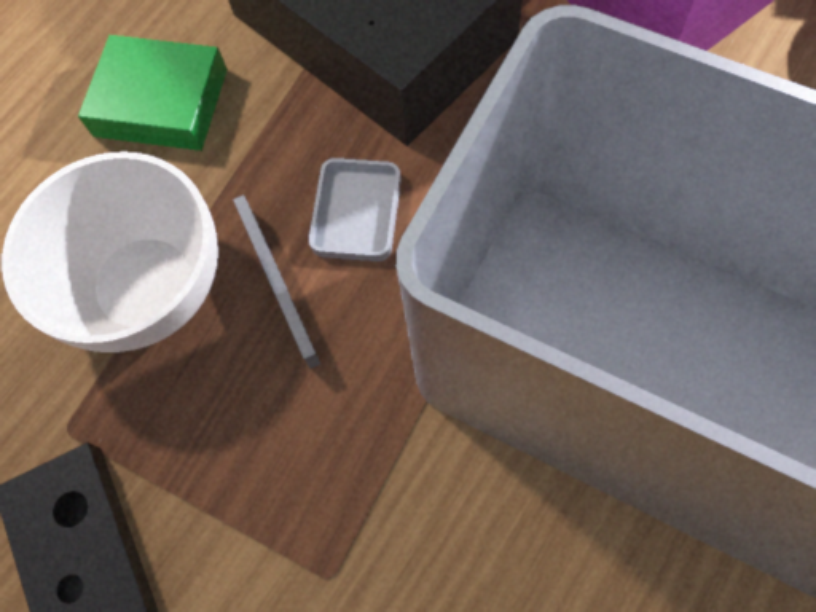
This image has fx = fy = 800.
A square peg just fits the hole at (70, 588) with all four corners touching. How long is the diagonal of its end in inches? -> 0.7 inches.
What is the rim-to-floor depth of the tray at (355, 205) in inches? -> 0.3 inches.
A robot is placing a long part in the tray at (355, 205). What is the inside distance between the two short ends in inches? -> 2.9 inches.
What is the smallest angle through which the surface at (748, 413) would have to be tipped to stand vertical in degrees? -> 90°.
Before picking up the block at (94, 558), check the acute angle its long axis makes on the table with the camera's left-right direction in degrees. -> 63°.
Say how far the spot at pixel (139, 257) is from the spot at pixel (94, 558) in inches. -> 8.6 inches.
